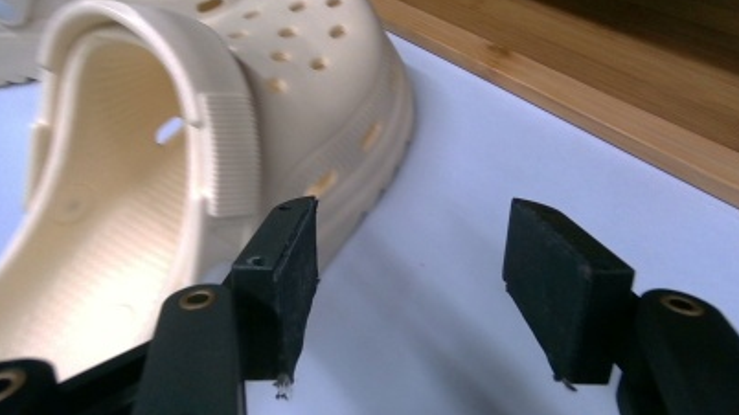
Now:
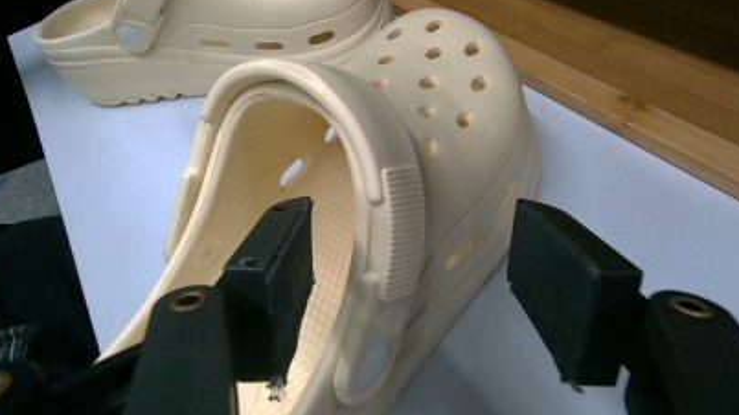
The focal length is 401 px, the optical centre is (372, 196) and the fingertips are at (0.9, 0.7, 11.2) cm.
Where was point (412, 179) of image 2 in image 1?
[238, 105]
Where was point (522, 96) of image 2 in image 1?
[389, 45]
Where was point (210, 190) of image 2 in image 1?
[63, 139]
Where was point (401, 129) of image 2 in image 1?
[229, 61]
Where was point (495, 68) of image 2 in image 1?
[356, 18]
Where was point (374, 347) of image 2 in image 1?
[216, 266]
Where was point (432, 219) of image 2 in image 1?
[279, 150]
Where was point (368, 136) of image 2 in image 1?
[185, 64]
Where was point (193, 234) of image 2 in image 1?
[53, 185]
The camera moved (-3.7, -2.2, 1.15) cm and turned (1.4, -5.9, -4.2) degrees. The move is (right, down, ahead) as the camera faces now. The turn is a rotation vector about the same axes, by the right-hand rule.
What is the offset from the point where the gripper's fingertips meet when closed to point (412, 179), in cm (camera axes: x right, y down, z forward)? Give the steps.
Match in image 1: (238, 105)
Lens distortion: small
Without the rotation = (238, 105) rotated by (-1.4, 5.9, 4.2) degrees = (289, 110)
Disparity in x = 289 - 412 = -123 px
Pixels from centre = 289 - 372 = -83 px
Depth = (focal length * move right - pixels from centre * move ahead) / disparity = (401 * (-3.7) - (-83) * 1.15) / (-123) = (-1483.7 - (-95.45)) / (-123) = -1388.25 / (-123) = 11.3 cm
Right of the camera = (x - centre x) * depth / focal length = (412 - 372) * 11.3 / 401 = 1.1 cm
Down from the camera = (y - centre y) * depth / focal length = (179 - 196) * 11.3 / 401 = -0.5 cm
Offset = (right, down, depth) - fingertips = (1.1, -0.5, 11.3) - (0.9, 0.7, 11.2) = (0.2, -1.2, 0.1) cm
Would the fingertips close on that exact spot? maybe
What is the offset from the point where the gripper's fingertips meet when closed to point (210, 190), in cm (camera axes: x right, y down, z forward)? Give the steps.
Match in image 1: (63, 139)
Lens distortion: small
Without the rotation = (63, 139) rotated by (-1.4, 5.9, 4.2) degrees = (129, 133)
Disparity in x = 129 - 210 = -81 px
Pixels from centre = 129 - 372 = -243 px
Depth = (focal length * move right - pixels from centre * move ahead) / disparity = (401 * (-3.7) - (-243) * 1.15) / (-81) = (-1483.7 - (-279.45)) / (-81) = -1204.25 / (-81) = 14.9 cm
Right of the camera = (x - centre x) * depth / focal length = (210 - 372) * 14.9 / 401 = -6.0 cm
Down from the camera = (y - centre y) * depth / focal length = (190 - 196) * 14.9 / 401 = -0.2 cm
Offset = (right, down, depth) - fingertips = (-6.0, -0.2, 14.9) - (0.9, 0.7, 11.2) = (-6.9, -0.9, 3.7) cm
Would the fingertips close on that exact spot? no
